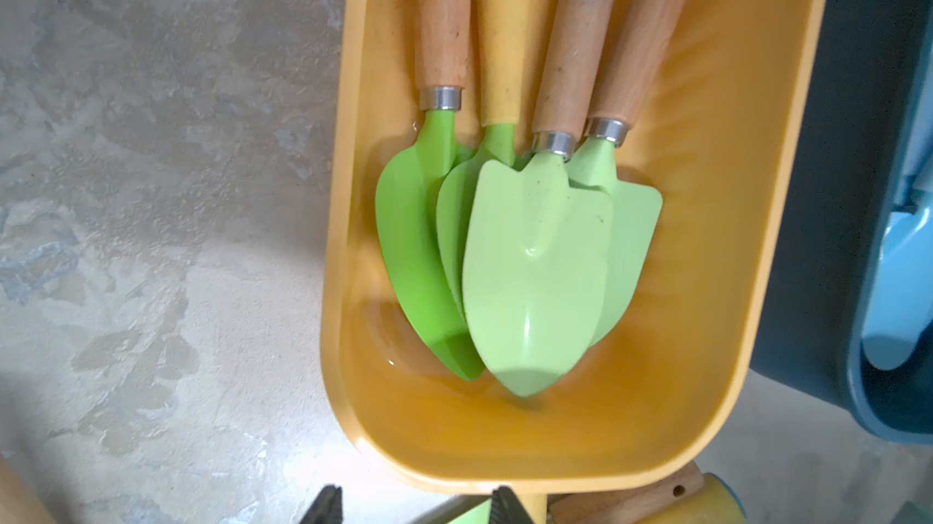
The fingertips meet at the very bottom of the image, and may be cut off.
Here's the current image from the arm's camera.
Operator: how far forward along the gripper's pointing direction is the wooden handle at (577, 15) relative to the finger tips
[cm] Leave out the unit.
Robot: 11.8
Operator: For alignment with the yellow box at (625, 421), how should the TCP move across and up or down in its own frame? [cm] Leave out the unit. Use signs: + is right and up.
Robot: (8.6, -2.8)
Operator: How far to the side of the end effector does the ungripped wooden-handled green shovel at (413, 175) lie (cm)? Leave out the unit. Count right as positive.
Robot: -0.6
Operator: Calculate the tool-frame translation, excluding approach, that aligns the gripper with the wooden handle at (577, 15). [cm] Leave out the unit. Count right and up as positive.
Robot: (6.1, 11.7)
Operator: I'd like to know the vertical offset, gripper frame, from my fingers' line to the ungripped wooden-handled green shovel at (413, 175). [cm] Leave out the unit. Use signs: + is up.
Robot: 6.1
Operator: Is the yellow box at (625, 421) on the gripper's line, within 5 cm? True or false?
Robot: false
